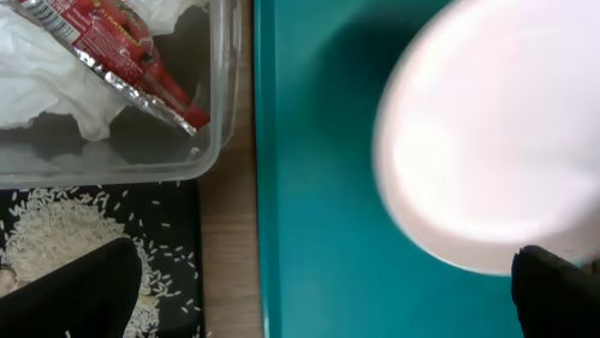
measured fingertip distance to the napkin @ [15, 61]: 26.7 cm
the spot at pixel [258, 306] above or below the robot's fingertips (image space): below
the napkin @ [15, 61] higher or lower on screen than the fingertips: higher
